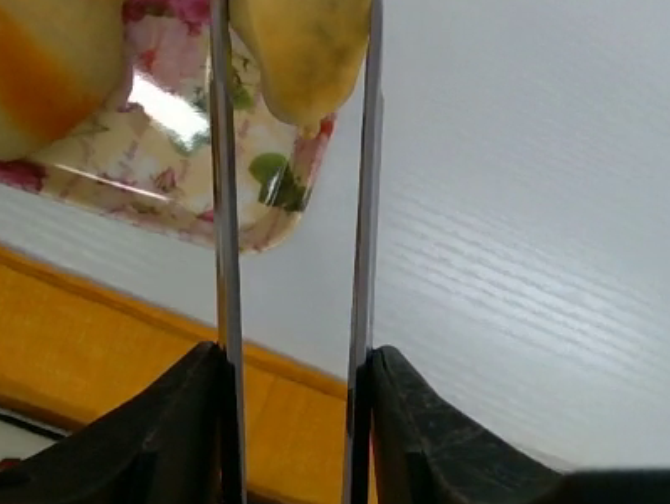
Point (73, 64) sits 19.6 cm from the camera.
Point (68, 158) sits 23.7 cm from the camera.
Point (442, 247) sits 26.7 cm from the camera.
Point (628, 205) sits 27.9 cm from the camera.
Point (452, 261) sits 26.8 cm from the camera.
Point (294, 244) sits 25.6 cm from the camera.
